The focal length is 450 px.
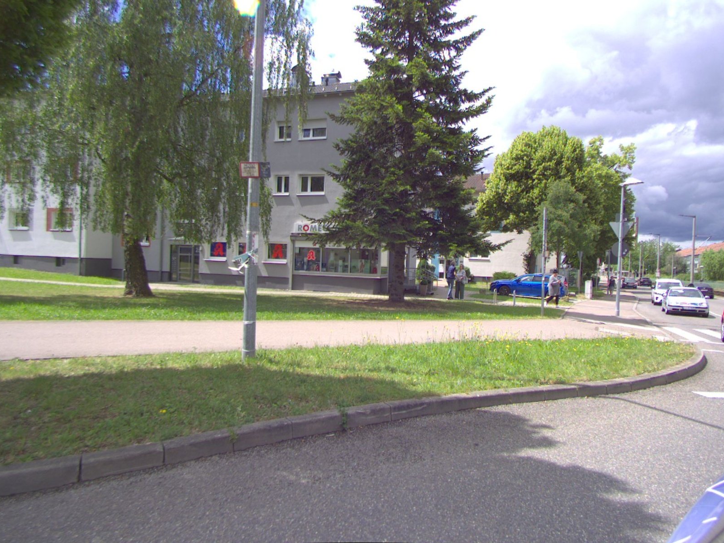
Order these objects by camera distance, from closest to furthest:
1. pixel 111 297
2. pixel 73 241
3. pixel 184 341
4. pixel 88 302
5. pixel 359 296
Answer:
pixel 184 341
pixel 88 302
pixel 111 297
pixel 359 296
pixel 73 241

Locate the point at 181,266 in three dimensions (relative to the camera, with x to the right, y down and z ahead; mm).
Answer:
(-10858, -306, 27043)

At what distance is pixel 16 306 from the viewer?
32.9 feet

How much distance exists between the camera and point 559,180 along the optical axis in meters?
33.5

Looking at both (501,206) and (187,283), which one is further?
(501,206)

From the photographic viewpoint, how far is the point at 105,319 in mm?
8576

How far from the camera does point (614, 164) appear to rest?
52.1 meters

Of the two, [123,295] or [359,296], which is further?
[359,296]

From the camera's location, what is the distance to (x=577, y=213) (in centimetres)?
3382

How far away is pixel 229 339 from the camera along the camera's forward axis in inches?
292

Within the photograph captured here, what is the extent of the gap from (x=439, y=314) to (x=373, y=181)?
7.15m

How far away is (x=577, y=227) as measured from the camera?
105 feet

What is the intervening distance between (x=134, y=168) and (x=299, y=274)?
37.1 ft

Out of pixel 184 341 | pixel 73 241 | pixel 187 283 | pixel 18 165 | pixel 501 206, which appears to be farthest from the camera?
pixel 501 206

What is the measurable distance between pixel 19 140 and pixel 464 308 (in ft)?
46.9

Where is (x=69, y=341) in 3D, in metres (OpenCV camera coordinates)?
(-4.37, 1.01, 6.72)

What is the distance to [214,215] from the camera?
18.9 meters

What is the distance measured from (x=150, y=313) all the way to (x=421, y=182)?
33.4 feet

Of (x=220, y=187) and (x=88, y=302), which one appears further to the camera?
(x=220, y=187)

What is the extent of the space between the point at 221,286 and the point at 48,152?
35.0 feet

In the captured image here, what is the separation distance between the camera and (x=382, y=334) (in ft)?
28.7

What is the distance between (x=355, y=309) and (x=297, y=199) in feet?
38.3

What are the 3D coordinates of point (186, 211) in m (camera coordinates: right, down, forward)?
(-7.33, -2.44, 18.73)
